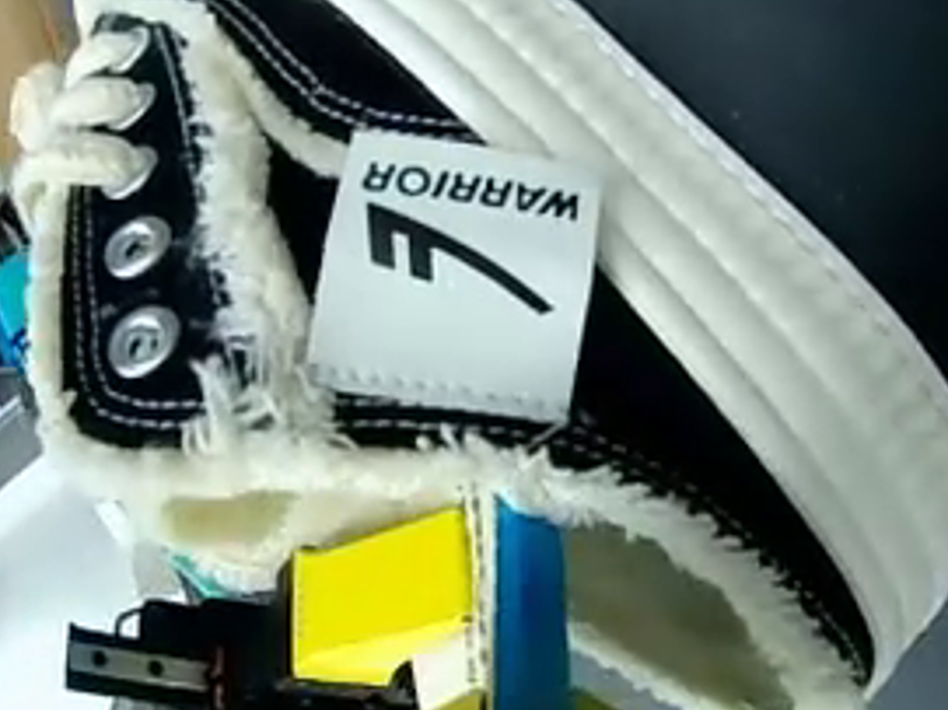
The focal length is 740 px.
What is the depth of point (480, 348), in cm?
9.3
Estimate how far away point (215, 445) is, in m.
0.09
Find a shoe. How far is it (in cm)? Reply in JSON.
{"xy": [764, 473], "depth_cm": 9.5}
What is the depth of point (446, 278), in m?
0.09
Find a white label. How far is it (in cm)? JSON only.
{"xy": [460, 246], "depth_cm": 9.3}
